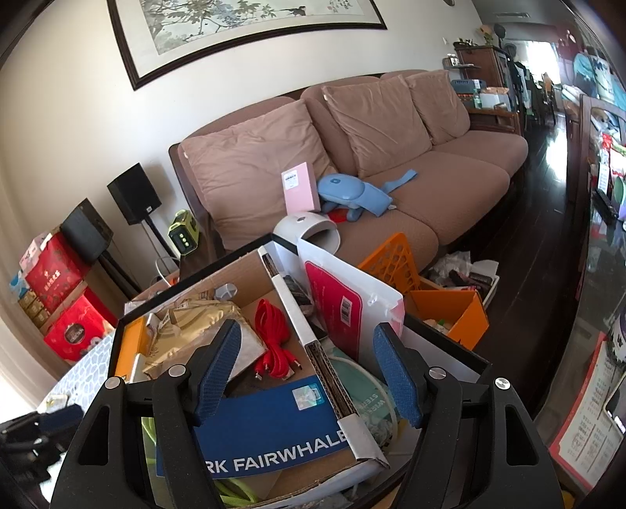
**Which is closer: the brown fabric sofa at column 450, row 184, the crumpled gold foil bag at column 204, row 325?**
The closer one is the crumpled gold foil bag.

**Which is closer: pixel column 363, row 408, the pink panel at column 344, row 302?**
The closer one is pixel column 363, row 408.

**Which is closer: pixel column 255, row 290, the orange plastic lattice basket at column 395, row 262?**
The closer one is pixel column 255, row 290.

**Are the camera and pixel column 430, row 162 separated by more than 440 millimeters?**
yep

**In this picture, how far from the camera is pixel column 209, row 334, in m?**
I'd estimate 0.168 meters.

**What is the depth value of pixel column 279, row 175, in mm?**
857 millimeters, roughly.

